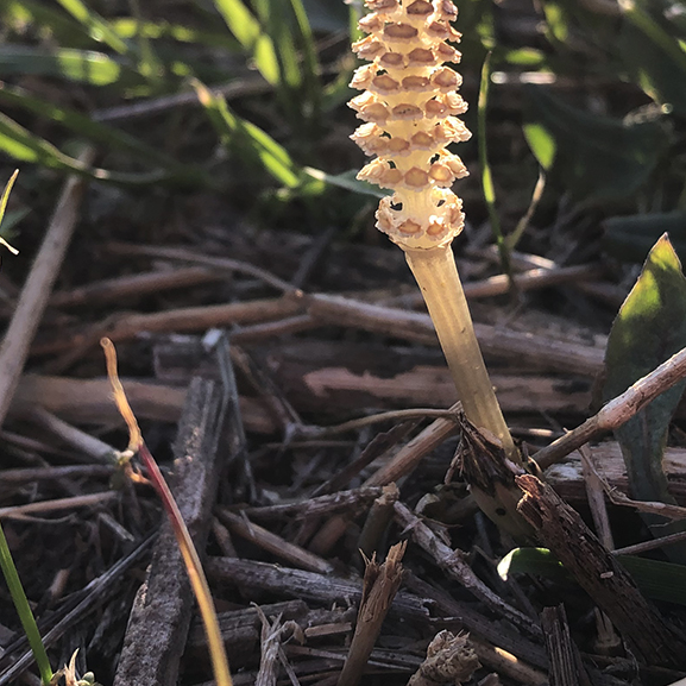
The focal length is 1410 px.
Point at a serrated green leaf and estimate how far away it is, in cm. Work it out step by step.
Pixel: (640, 356)
Endpoints: (640, 498), (662, 235)
Apparent size = √((662 - 640)² + (498 - 235)²) = 264 px
Physical size ≈ 4.3 cm
Depth = focal length · physical size / apparent size = 1410 · 4.3 / 264 = 23.0 cm
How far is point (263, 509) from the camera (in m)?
0.244
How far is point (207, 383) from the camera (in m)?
0.264
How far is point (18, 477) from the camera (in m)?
0.252
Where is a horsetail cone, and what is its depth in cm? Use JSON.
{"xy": [421, 148], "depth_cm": 19.2}
